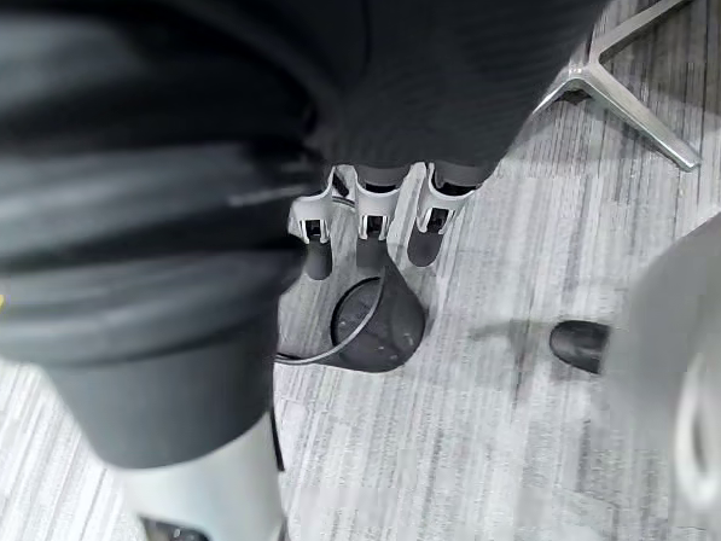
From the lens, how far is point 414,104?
0.064m

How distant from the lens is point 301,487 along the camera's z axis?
625 millimetres

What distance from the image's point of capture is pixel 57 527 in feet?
2.826

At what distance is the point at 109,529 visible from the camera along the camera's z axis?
0.778 m

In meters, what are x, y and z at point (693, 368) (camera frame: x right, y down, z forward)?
(0.185, 0.055, 0.204)

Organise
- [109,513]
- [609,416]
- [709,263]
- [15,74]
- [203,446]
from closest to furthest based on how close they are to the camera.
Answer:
[15,74] < [203,446] < [709,263] < [609,416] < [109,513]

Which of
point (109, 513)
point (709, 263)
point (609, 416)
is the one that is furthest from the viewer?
point (109, 513)

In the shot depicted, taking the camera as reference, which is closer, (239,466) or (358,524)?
(239,466)

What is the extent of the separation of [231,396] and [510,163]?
27.51 inches

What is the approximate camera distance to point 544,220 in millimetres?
611

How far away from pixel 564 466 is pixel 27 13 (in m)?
0.649

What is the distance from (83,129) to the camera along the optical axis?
4.0cm

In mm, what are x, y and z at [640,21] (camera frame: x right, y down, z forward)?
(440, -392, 599)

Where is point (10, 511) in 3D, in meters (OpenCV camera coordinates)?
(-1.034, 0.710, 0.977)

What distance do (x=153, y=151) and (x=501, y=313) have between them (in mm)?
610

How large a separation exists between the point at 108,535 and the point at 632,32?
1.414 meters

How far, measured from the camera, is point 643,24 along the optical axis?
59.8 cm

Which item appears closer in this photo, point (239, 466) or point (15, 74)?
point (15, 74)

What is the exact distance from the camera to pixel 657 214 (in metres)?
0.550

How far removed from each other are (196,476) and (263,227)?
0.043 metres

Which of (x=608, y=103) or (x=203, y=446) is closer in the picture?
(x=203, y=446)

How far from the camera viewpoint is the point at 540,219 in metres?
0.613

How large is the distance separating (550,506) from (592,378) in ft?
0.623
